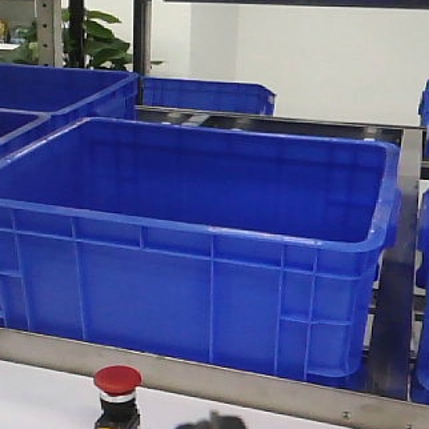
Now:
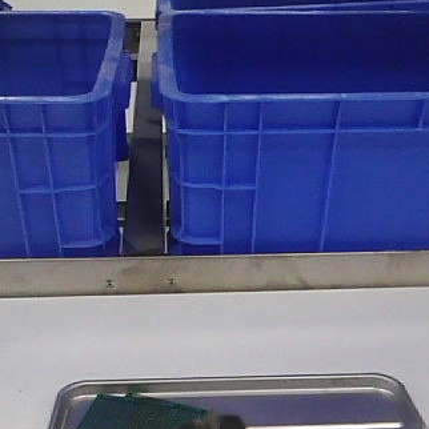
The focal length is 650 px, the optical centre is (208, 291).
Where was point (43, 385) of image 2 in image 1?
out of view
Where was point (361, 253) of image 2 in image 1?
out of view
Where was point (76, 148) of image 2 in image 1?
[341, 289]
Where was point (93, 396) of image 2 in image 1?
out of view
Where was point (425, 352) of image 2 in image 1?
out of view
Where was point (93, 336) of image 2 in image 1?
out of view
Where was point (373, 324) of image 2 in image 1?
out of view
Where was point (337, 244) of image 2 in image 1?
out of view
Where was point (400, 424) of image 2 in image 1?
out of view
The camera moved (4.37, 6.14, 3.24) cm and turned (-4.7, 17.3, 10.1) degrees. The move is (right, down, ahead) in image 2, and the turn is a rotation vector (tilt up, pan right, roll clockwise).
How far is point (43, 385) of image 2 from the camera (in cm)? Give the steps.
Same point in image 1: out of view, so can't triangulate
Estimated depth ≈ 46.6 cm
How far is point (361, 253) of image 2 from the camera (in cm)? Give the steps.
Same point in image 1: out of view, so can't triangulate
Estimated depth ≈ 57.2 cm
